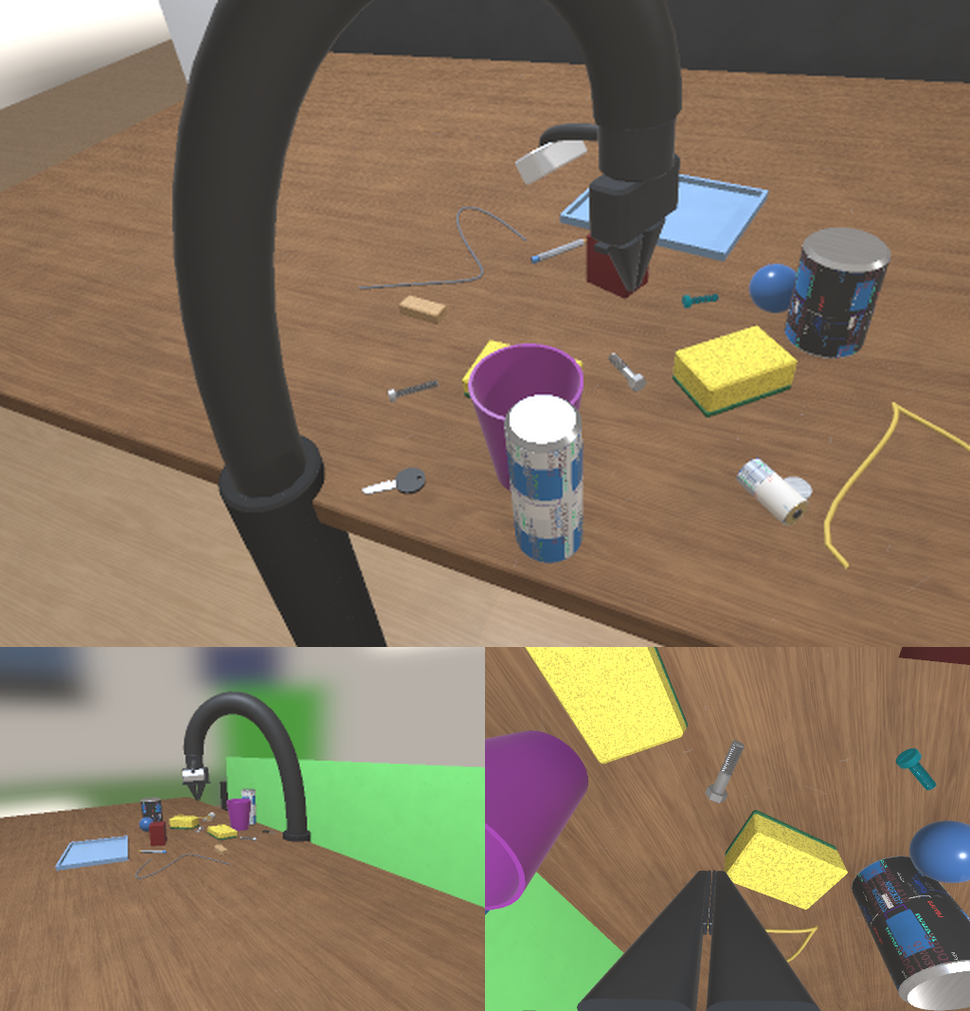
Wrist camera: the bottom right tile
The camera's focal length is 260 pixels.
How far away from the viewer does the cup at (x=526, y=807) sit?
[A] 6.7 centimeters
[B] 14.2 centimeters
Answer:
B
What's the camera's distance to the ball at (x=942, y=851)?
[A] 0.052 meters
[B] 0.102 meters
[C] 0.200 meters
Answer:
C
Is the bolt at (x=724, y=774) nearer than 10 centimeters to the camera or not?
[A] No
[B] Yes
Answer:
A
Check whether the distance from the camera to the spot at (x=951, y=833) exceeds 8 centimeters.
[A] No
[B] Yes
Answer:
B
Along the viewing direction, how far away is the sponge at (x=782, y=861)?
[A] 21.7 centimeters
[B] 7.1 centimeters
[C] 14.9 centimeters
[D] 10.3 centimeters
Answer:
A
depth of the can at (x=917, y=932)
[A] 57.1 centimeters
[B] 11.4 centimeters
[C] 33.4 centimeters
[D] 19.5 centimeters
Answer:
D
